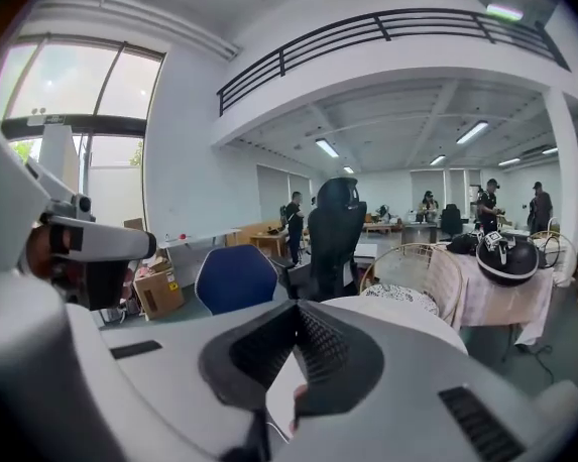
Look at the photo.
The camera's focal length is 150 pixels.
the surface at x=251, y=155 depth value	3.44 m
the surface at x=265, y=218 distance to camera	3.97 m
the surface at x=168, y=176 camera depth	2.04 m
